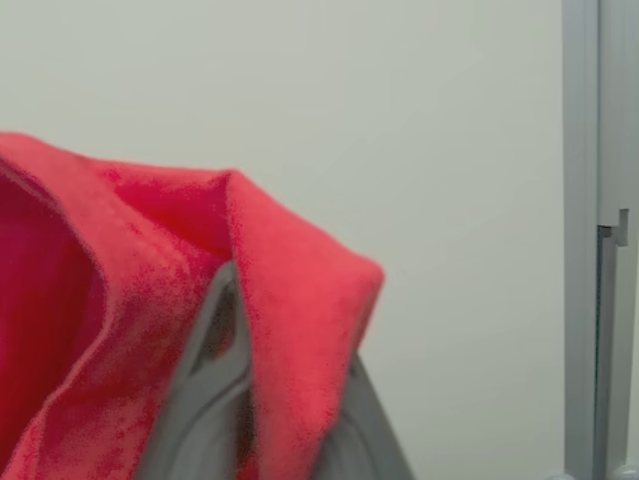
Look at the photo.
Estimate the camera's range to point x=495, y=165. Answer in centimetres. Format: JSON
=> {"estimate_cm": 56}
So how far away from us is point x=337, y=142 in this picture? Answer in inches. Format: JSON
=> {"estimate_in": 22}
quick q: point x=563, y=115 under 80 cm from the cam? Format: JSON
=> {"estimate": true}
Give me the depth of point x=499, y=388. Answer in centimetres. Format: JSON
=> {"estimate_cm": 60}
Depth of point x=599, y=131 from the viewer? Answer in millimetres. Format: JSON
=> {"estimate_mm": 552}
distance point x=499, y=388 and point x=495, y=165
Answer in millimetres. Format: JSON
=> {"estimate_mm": 214}
